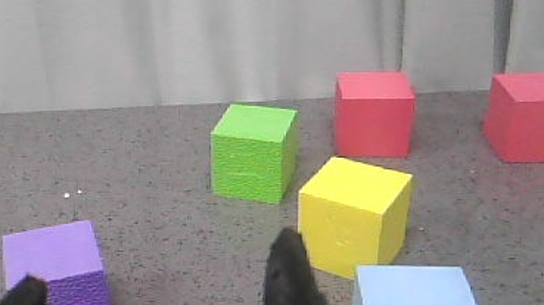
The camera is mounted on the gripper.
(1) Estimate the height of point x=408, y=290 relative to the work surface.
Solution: 59 millimeters
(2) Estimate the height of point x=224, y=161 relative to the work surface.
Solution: 34 millimeters
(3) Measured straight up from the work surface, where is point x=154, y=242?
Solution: 0 millimeters
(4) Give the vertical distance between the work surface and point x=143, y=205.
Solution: 0 millimeters
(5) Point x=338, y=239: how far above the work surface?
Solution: 32 millimeters
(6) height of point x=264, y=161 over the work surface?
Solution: 39 millimeters
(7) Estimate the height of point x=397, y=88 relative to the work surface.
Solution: 61 millimeters
